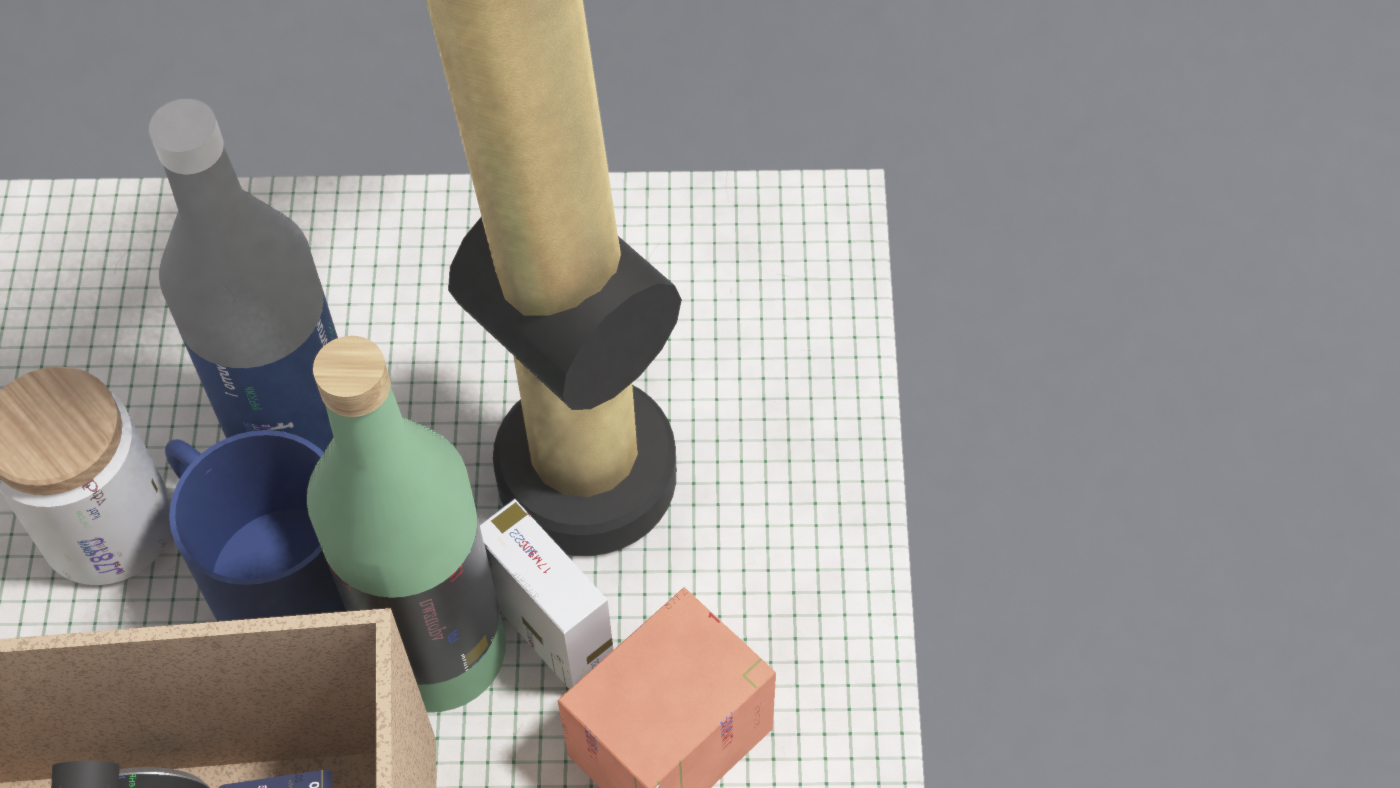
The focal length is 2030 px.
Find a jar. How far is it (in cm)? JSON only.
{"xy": [80, 476], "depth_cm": 103.6}
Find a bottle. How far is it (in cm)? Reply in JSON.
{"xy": [240, 286], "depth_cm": 98.5}
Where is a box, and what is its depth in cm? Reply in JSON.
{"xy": [546, 595], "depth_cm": 103.6}
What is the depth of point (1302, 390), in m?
2.240
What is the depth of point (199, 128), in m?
0.916
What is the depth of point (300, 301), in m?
1.012
